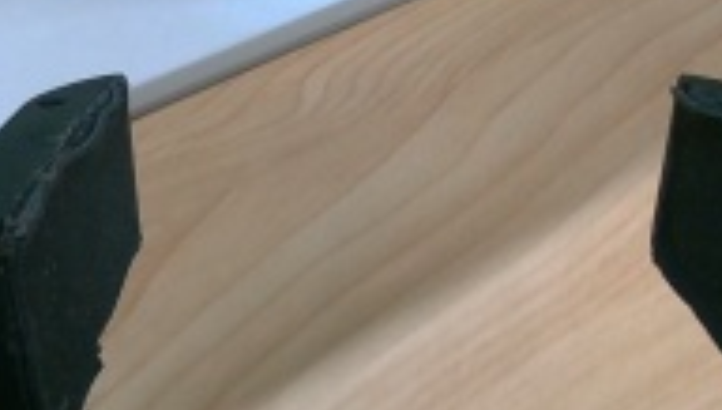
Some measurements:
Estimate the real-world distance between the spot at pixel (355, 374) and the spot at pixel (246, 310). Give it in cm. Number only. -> 3.2
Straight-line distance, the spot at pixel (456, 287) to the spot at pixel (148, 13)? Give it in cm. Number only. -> 13.2
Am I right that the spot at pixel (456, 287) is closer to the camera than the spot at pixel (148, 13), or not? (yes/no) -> Yes
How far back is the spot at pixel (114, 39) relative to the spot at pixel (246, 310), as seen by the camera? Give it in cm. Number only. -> 4.3
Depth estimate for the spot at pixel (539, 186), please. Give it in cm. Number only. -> 24.1
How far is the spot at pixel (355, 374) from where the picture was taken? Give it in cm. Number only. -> 20.2
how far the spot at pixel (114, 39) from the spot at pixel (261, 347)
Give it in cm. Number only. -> 11.3
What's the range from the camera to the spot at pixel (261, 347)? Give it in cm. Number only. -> 20.3
